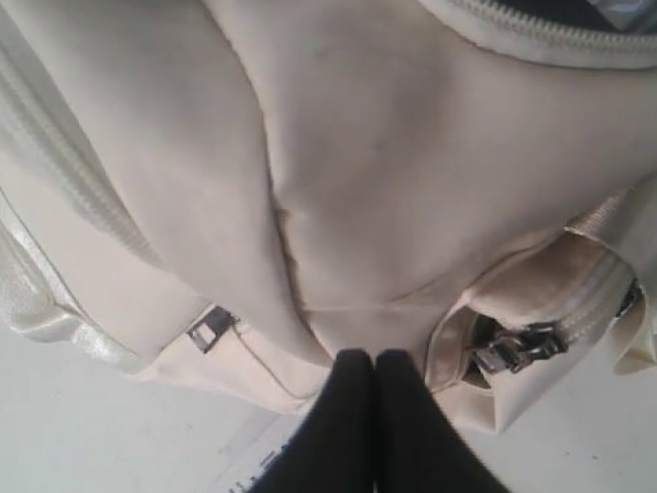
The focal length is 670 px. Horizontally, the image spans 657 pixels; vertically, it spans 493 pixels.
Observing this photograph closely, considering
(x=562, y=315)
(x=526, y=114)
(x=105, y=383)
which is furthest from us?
(x=105, y=383)

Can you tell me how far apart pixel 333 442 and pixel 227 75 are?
0.072m

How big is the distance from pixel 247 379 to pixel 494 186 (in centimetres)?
14.6

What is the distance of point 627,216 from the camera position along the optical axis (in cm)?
15.8

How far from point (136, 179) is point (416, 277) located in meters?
0.059

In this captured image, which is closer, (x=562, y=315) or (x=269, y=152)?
(x=269, y=152)

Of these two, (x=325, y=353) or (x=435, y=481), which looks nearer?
(x=435, y=481)

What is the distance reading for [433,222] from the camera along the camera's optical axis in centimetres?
13.4

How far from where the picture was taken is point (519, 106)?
0.417 feet

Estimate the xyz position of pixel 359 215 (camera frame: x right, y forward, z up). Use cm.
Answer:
(0.6, 12.8, 0.6)

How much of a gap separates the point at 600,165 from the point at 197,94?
82 millimetres

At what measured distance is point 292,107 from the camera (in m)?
0.119

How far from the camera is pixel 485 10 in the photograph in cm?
11.7

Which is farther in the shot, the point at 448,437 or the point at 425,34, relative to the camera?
the point at 425,34

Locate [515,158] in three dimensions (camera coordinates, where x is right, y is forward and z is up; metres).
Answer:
(0.037, 0.131, 0.018)

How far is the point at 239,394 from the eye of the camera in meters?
0.258

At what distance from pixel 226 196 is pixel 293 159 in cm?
1.5

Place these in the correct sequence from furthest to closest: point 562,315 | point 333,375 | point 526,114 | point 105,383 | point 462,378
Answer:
point 105,383
point 462,378
point 562,315
point 526,114
point 333,375

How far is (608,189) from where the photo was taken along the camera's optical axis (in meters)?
0.144

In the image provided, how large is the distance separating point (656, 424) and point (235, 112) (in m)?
0.281

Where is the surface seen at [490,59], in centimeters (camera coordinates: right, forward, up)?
(3.1, 12.4, 3.6)

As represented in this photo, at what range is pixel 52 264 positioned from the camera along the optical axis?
27.3 cm

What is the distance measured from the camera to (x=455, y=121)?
0.127 meters
